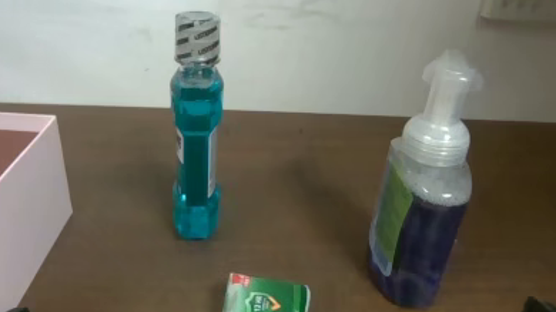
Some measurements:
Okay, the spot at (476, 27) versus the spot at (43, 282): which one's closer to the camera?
the spot at (43, 282)
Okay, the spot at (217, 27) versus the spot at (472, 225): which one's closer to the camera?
the spot at (217, 27)
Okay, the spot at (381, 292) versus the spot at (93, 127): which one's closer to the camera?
the spot at (381, 292)
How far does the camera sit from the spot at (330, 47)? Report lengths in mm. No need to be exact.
601 mm
